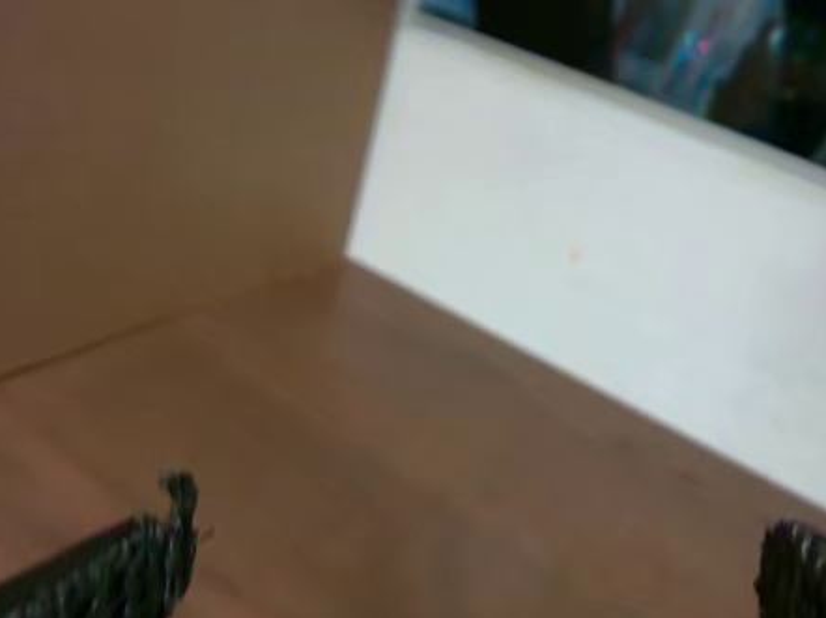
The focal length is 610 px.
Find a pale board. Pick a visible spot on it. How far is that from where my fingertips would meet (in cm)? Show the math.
Where the fingertips would meet: at (467, 551), depth ~ 9.5 cm
Pale board: at (712, 280), depth ~ 75.8 cm
Ahead = object depth - fingertip depth = 75.8 - 9.5 = 66.3 cm
Right of the fingertips ~ 30.1 cm
Down from the fingertips ~ -10.3 cm
Straight-line distance = sqrt(ahead**2 + right**2 + down**2) = sqrt(66.3**2 + 30.1**2 + (-10.3)**2) = 73.5 cm
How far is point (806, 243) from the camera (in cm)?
70.0
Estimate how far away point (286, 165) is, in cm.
75.3
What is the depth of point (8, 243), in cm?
50.3
